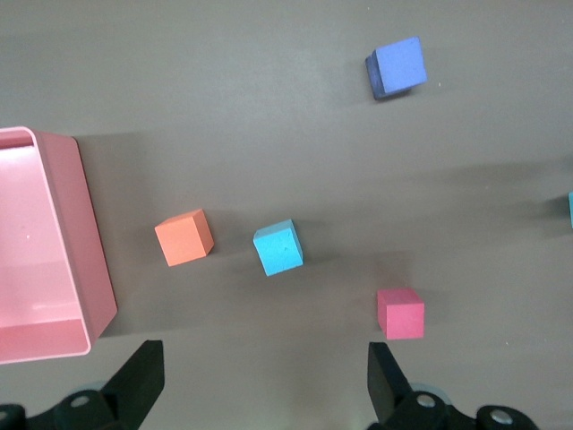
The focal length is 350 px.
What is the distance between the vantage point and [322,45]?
501mm

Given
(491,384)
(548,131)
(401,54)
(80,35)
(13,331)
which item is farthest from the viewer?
(491,384)

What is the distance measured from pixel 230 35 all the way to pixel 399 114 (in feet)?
0.900

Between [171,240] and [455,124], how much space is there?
45.9 cm

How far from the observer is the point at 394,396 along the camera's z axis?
114mm

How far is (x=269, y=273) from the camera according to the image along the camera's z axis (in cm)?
51.0

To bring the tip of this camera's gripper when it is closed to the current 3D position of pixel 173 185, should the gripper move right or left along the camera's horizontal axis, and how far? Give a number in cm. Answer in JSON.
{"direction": "left", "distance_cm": 17.2}

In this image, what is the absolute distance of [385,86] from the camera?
0.458 meters

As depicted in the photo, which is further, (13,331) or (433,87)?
(13,331)

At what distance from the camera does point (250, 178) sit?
0.543m

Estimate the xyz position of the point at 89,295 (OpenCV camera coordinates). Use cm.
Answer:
(-29.4, 11.2, 50.5)

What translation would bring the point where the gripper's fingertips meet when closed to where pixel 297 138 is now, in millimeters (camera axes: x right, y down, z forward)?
(23, -185, 365)

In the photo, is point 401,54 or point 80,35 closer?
point 401,54

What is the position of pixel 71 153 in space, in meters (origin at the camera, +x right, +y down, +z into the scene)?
(-0.322, -0.096, 0.507)

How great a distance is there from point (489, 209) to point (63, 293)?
2.356 ft

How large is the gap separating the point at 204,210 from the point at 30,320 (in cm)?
36.3

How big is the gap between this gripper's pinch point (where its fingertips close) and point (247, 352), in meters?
0.482

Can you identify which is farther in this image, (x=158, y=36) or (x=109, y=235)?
(x=109, y=235)

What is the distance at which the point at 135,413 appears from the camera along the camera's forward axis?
0.125 metres

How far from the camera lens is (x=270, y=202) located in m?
0.551

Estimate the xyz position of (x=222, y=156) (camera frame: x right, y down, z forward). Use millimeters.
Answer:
(-103, -96, 535)

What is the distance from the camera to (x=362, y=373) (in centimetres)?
61.9

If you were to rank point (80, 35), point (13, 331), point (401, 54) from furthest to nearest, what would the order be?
point (13, 331) > point (80, 35) > point (401, 54)

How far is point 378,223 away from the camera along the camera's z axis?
1.835 ft

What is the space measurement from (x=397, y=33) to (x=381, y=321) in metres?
0.439

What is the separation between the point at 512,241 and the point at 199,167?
52.2 cm

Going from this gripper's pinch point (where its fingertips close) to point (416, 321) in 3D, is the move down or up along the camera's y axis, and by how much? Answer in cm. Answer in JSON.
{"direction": "down", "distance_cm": 9.5}
